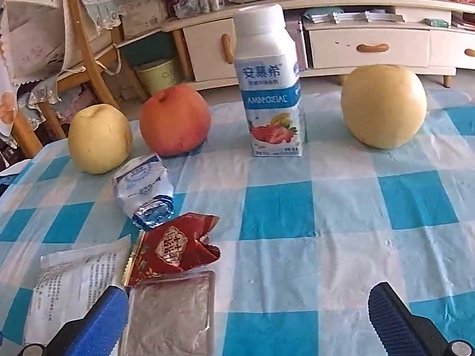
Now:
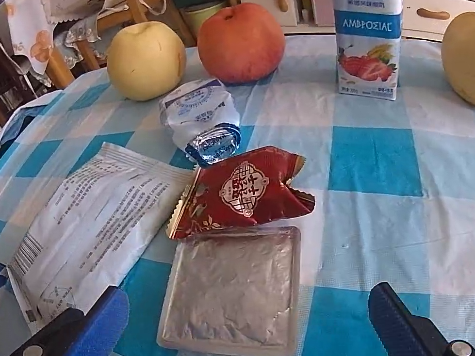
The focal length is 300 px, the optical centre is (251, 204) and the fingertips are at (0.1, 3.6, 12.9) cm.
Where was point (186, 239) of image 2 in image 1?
[136, 285]
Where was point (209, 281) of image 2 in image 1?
[153, 314]
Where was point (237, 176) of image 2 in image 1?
[167, 237]
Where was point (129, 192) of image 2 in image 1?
[93, 255]
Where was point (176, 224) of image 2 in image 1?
[129, 275]
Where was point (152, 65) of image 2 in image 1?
[104, 145]
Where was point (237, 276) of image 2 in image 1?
[172, 308]
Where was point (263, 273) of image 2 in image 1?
[189, 305]
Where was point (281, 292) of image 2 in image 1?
[201, 317]
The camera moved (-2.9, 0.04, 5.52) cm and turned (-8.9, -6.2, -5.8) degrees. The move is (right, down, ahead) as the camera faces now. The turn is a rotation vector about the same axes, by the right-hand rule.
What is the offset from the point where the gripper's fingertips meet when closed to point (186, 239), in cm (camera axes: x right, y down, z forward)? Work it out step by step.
Match in image 1: (136, 285)
Lens distortion: too large to triangulate
Estimated depth ≈ 15.5 cm
Right of the camera = (x − centre x) × depth ÷ focal length = (186 − 251) × 15.5 ÷ 300 = -3.4 cm
Down from the camera = (y − centre y) × depth ÷ focal length = (239 − 204) × 15.5 ÷ 300 = 1.8 cm
Offset = (right, down, depth) − fingertips = (-3.4, 1.8, 15.5) − (0.1, 3.6, 12.9) = (-3.5, -1.8, 2.6) cm
Between the fingers? no
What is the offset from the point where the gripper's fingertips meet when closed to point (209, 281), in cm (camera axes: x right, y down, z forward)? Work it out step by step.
Match in image 1: (153, 314)
Lens distortion: too large to triangulate
Estimated depth ≈ 13.5 cm
Right of the camera = (x − centre x) × depth ÷ focal length = (209 − 251) × 13.5 ÷ 300 = -1.9 cm
Down from the camera = (y − centre y) × depth ÷ focal length = (281 − 204) × 13.5 ÷ 300 = 3.5 cm
Offset = (right, down, depth) − fingertips = (-1.9, 3.5, 13.5) − (0.1, 3.6, 12.9) = (-2.0, -0.1, 0.6) cm
Between the fingers? maybe
